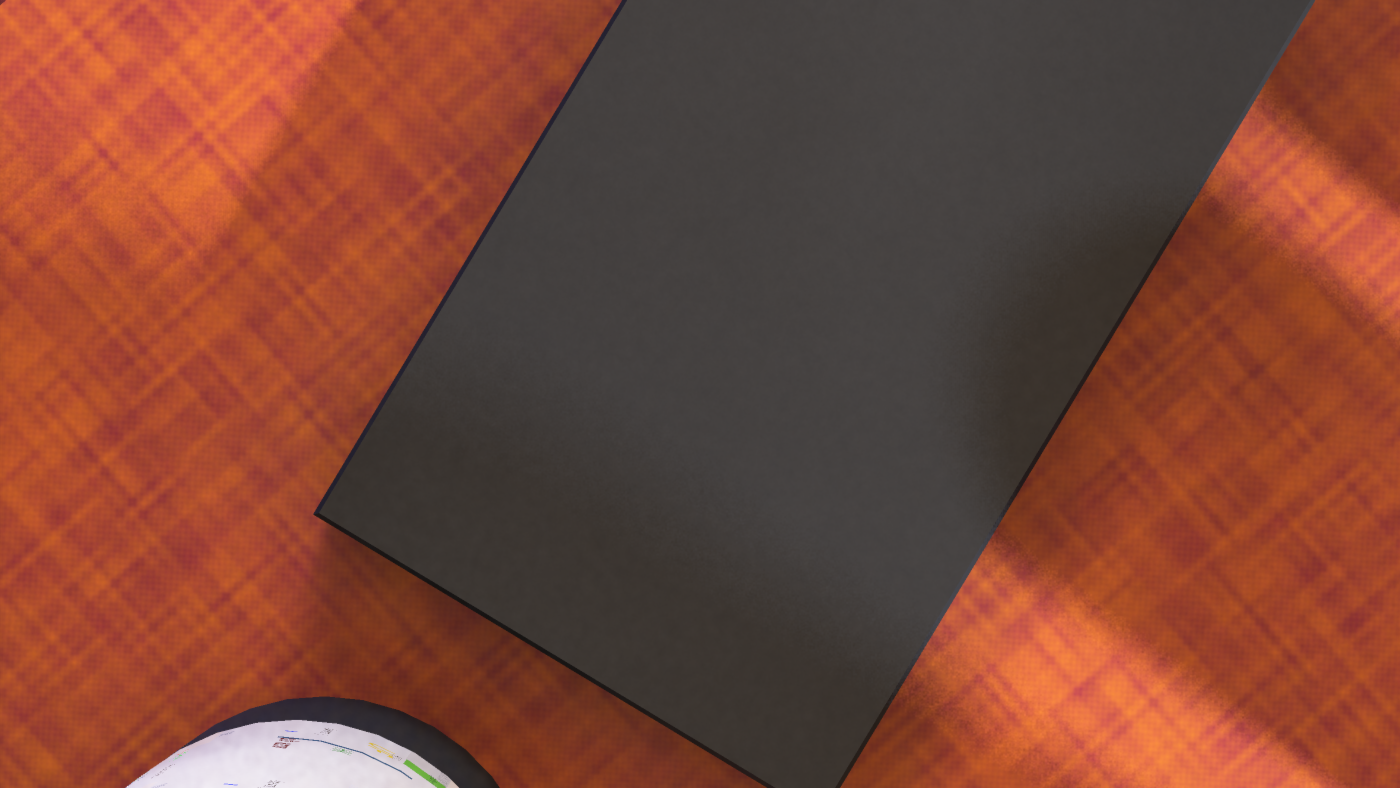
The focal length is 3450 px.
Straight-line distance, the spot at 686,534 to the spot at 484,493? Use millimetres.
34 mm
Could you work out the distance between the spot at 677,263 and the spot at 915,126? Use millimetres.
45 mm
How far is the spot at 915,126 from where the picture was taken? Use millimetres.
570 mm
